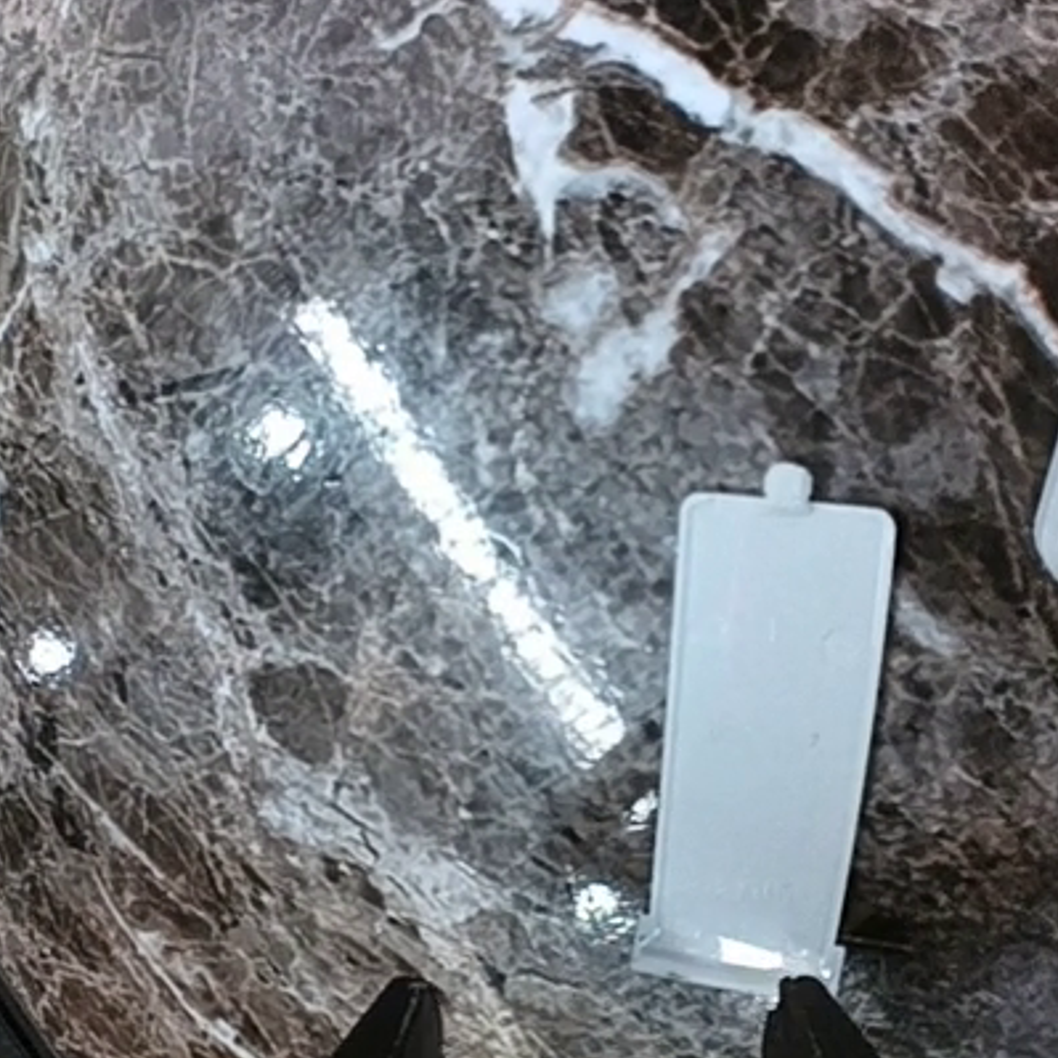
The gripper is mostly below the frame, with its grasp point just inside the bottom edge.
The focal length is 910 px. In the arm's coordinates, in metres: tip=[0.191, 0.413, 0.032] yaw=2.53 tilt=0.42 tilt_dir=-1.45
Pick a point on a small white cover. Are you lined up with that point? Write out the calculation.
Small white cover: pixel (783, 576)
Going straight down, the gripper lands at: (645, 944)
Error right in the image ≈ 0.015 m
Error up in the image ≈ 0.048 m
Image right, in the arm's axes = (cos(yaw), sin(yaw)) = (cos(2.53), sin(2.53)) = (-0.819, 0.574)
Image up, in the arm's axes = (-sin(yaw), cos(yaw)) = (-0.574, -0.819)
Move = error right × image right + error up × image up = 0.015 × (-0.819, 0.574) + 0.048 × (-0.574, -0.819) = (-0.040, -0.031) m
Goal = tip + move = (0.191, 0.413) + (-0.040, -0.031) = (0.151, 0.382) m
Length of the move = √((-0.040)² + (-0.031)²) = 0.051 m
Lined up (within 0.02 m)? 0.051 ≥ 0.02, so no
